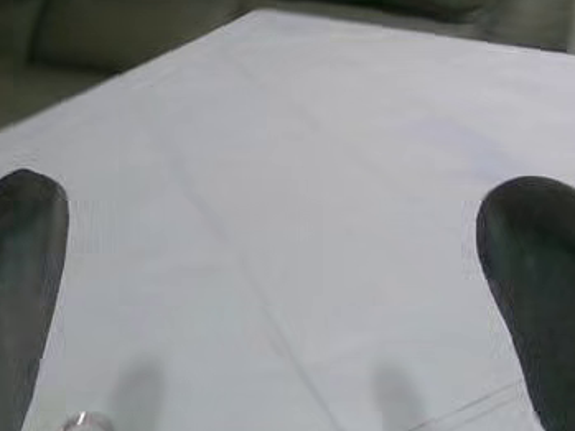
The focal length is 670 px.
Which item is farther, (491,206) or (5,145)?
(5,145)

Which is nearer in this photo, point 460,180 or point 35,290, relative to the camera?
point 35,290

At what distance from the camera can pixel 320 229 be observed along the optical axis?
0.977 feet

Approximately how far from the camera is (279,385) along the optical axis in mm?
204

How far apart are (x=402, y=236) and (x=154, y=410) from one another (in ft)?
0.491

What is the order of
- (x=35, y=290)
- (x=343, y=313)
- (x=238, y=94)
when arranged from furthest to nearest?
1. (x=238, y=94)
2. (x=343, y=313)
3. (x=35, y=290)

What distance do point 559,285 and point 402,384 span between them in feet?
0.447

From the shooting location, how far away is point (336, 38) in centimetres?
68.9

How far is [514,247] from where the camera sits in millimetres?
94

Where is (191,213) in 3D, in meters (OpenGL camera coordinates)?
(-0.043, 0.001, -0.296)

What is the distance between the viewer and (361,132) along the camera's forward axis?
1.392 ft

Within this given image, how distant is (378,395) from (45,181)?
0.453 ft

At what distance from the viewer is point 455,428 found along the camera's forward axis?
0.649 feet

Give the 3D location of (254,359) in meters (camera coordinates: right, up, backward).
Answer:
(-0.011, -0.045, -0.213)

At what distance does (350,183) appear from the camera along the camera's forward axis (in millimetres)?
348

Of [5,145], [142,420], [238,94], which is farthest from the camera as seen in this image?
[238,94]

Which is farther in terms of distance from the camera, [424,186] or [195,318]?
[424,186]

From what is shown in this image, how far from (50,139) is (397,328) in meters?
0.223

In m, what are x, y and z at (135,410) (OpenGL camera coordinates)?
(-0.042, -0.054, -0.187)

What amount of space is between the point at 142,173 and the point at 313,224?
0.092 m

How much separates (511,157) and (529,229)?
33.7 cm

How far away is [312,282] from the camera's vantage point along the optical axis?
0.846ft

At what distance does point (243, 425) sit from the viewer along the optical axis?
0.617ft
